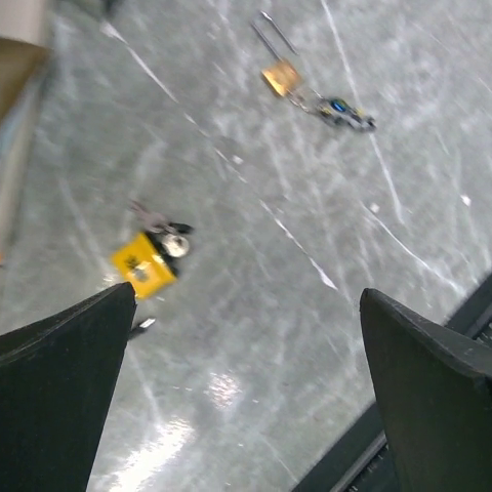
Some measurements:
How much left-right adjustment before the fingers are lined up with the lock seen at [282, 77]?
My estimate is 0.8 inches right.

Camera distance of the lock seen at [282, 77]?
It's roughly 14.9 inches from the lens.

